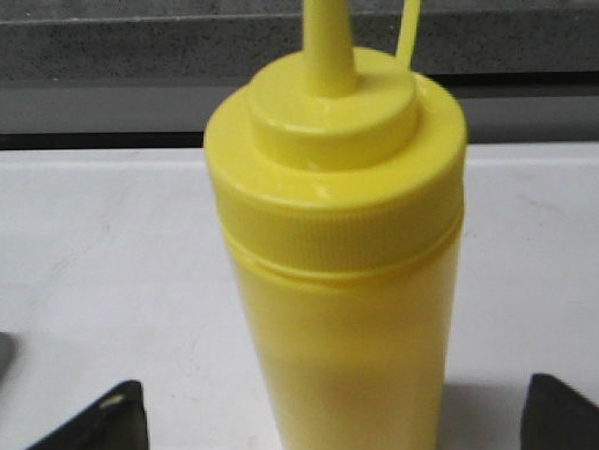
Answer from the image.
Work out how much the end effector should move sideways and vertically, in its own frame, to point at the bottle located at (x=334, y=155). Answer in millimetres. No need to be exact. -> Left: 3 mm and up: 51 mm
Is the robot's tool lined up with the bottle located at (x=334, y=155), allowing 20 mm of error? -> No
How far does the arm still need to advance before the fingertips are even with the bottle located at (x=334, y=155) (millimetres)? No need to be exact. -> 15 mm
